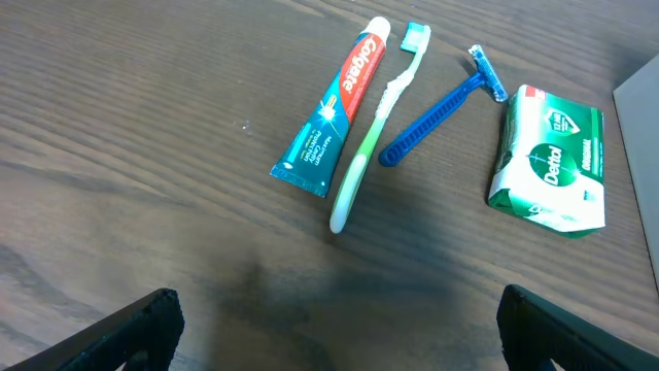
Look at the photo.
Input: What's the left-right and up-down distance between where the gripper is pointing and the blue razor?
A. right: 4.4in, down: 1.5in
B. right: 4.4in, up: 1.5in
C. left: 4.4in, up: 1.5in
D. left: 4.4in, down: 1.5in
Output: B. right: 4.4in, up: 1.5in
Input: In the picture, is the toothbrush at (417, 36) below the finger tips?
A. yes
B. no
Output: B. no
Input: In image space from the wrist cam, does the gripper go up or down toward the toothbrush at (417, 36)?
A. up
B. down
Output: A. up
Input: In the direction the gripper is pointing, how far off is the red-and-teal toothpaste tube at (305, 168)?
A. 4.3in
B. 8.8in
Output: A. 4.3in
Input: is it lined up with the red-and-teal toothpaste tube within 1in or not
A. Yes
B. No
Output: A. Yes
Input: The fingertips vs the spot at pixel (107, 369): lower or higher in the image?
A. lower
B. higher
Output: B. higher
